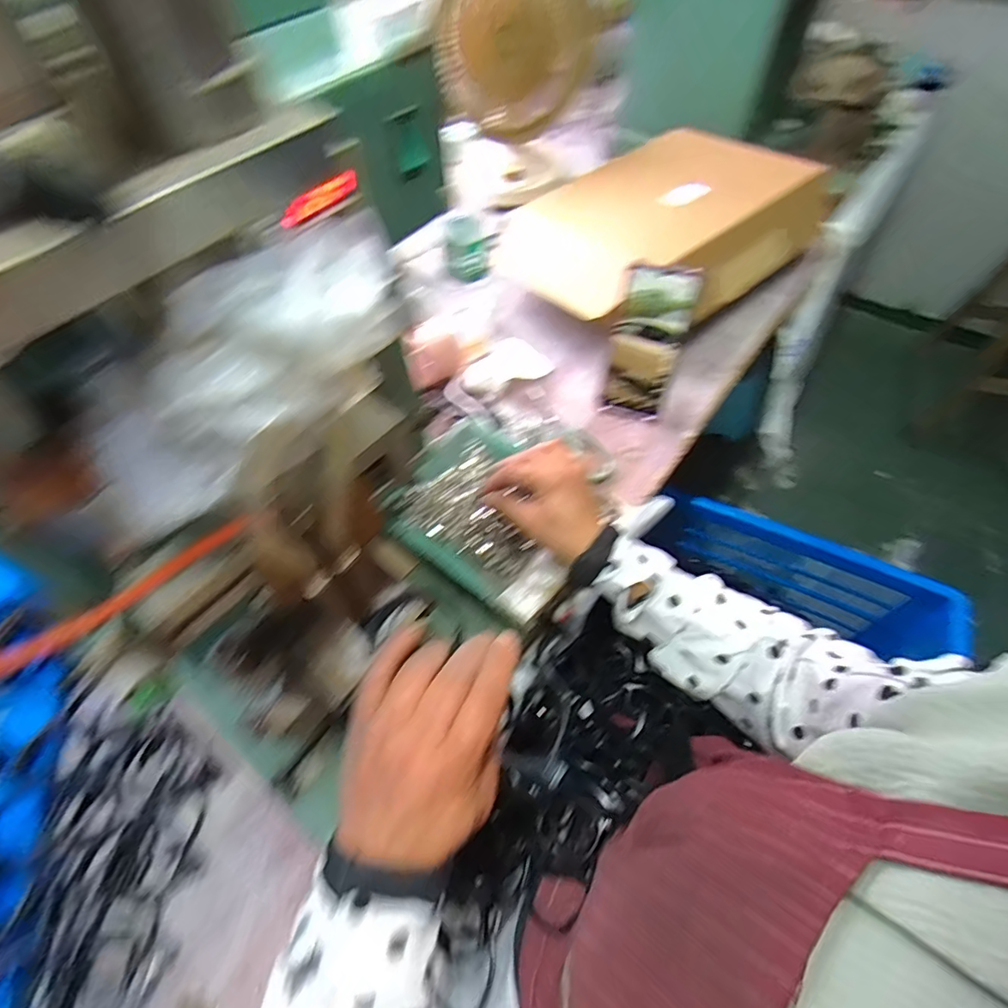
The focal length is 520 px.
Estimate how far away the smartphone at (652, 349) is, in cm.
59.1
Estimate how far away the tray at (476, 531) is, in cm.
49.5
